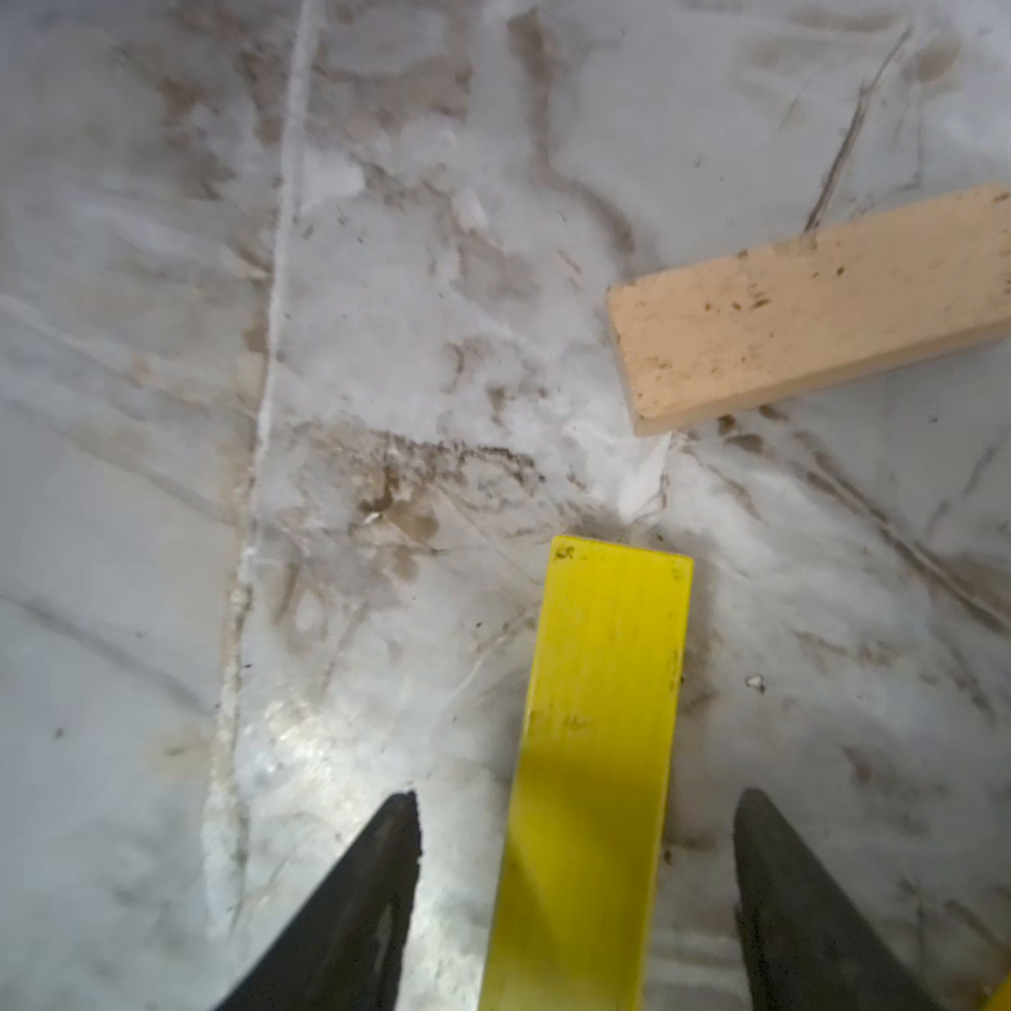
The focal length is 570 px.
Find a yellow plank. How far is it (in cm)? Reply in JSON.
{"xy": [601, 742], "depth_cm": 10.8}
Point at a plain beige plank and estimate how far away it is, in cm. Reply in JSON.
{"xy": [828, 307], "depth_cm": 11.9}
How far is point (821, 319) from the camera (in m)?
0.12
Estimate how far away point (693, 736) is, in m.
0.12
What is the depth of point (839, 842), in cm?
11.6
